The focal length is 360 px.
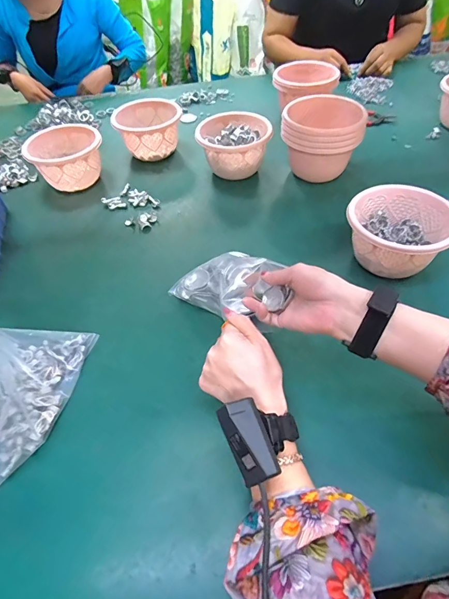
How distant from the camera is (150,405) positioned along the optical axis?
1.484 feet

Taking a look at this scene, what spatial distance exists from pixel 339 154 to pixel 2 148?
0.79 m

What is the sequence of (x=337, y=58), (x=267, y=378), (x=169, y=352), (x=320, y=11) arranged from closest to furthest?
1. (x=267, y=378)
2. (x=169, y=352)
3. (x=337, y=58)
4. (x=320, y=11)

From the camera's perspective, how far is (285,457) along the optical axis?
1.092ft

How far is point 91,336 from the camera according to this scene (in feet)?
1.68

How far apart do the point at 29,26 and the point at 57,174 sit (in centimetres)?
73.7

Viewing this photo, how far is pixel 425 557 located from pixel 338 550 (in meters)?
0.11

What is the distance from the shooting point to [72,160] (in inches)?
27.59

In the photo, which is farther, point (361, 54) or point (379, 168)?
point (361, 54)

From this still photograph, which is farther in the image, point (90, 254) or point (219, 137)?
point (219, 137)

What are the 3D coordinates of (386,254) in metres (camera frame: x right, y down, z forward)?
(0.228, -0.063, 0.513)

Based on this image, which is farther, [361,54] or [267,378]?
[361,54]

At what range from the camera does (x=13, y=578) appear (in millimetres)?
339

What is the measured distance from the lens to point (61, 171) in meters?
0.70

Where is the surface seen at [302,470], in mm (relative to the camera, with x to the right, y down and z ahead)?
(73, 160, 339)

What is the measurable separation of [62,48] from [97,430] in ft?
4.02

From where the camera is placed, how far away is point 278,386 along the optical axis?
372 millimetres

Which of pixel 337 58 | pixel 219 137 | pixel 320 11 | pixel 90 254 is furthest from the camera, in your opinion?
pixel 320 11

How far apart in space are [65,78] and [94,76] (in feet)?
0.36

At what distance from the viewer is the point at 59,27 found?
1.09m

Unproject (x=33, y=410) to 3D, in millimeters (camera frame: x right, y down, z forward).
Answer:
(-227, 132, 431)

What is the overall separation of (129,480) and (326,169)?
2.050 ft

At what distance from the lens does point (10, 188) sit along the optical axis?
0.78 metres
